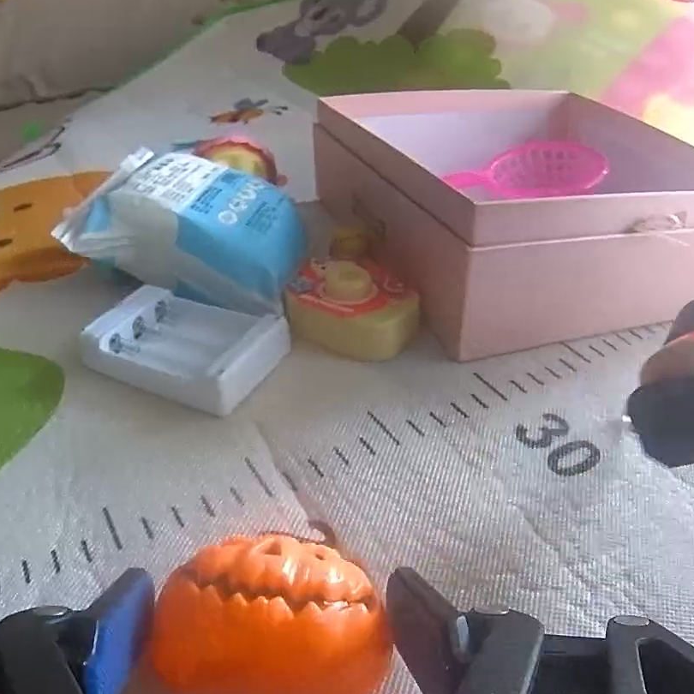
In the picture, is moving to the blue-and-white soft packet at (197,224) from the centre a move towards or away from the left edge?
Towards
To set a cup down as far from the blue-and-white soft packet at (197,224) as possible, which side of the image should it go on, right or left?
Right
